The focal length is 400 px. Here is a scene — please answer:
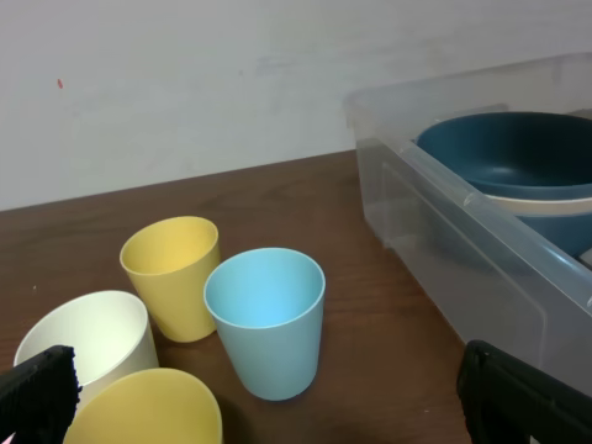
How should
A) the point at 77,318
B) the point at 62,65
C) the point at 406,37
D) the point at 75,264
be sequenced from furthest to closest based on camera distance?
the point at 406,37
the point at 62,65
the point at 75,264
the point at 77,318

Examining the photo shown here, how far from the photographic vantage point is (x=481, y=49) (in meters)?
0.573

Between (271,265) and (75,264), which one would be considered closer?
(271,265)

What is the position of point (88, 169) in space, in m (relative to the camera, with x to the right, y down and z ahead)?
(-0.299, -0.076, 0.548)

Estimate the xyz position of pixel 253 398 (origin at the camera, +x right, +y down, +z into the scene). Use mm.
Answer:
(-30, 123, 275)

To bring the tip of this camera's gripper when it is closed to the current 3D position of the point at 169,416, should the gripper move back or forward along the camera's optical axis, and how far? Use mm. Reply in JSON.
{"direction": "forward", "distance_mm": 115}

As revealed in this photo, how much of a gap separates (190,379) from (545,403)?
16.6cm

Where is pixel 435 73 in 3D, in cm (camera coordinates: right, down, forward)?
(19.3, -20.8, 57.7)

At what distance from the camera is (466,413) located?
0.083 meters

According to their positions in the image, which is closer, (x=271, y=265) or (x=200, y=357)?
(x=271, y=265)

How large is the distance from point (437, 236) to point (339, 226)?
169mm

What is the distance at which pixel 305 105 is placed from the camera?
564mm

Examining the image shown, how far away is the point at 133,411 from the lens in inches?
7.97

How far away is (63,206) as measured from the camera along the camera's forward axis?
54.9 cm

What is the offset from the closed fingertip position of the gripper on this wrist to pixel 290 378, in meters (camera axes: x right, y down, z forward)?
(0.006, 0.068, 0.167)

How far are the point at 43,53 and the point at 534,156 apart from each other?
0.562 m

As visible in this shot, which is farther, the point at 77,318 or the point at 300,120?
the point at 300,120

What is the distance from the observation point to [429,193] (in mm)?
277

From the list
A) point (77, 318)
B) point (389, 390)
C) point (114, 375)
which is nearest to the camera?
point (114, 375)

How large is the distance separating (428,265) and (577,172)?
0.180m

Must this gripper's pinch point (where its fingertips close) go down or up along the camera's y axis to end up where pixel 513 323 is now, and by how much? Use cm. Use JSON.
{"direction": "down", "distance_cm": 2.2}

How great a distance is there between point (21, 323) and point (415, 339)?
0.348m

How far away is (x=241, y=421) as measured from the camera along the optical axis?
0.261m

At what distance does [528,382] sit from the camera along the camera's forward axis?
0.069 metres

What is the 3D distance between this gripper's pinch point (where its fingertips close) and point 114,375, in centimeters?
14.7

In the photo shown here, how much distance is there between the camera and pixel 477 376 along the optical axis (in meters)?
0.079

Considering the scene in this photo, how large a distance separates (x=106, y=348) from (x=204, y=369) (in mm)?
73
